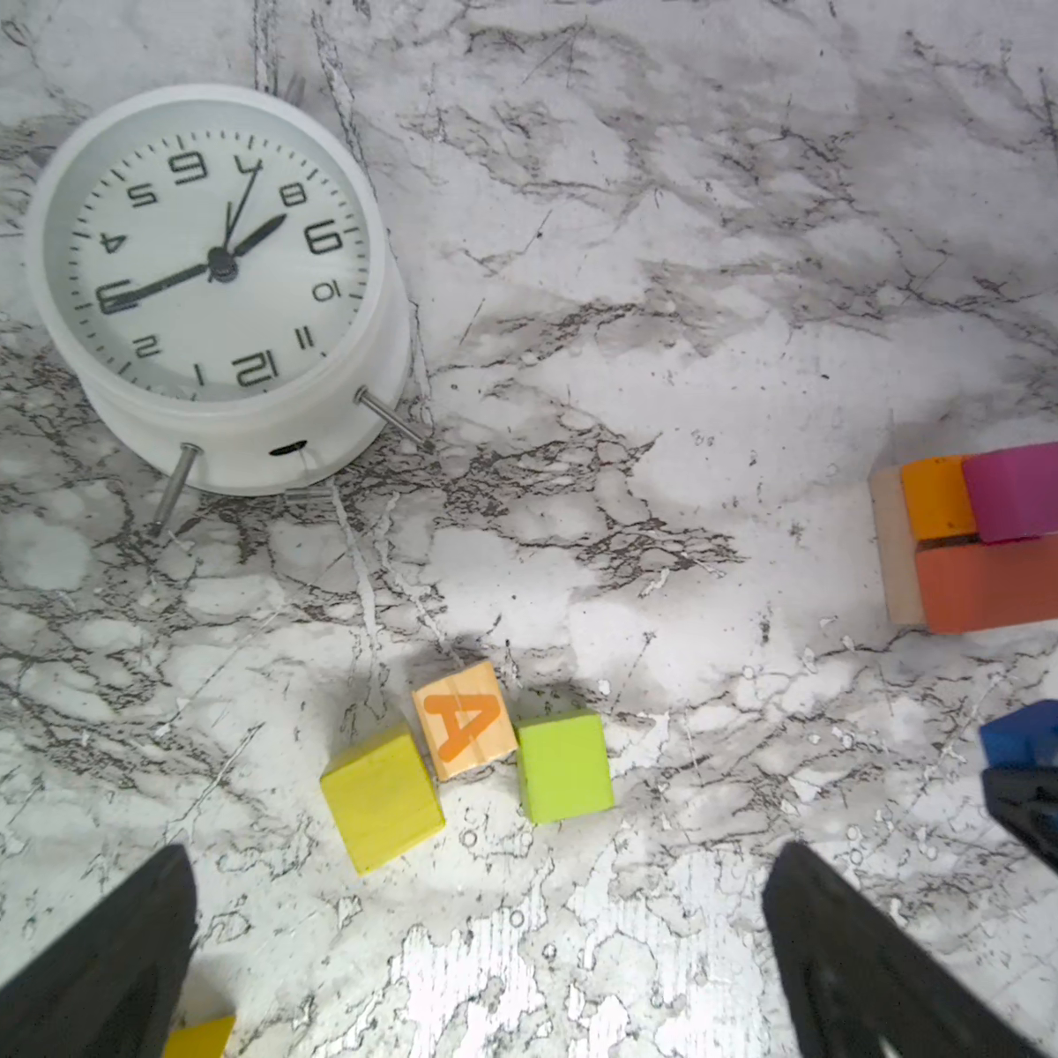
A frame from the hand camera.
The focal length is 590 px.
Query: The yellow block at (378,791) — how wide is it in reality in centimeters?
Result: 3.0 cm
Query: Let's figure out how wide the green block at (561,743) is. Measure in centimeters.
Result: 3.1 cm
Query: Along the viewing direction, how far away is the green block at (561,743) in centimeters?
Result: 20.5 cm
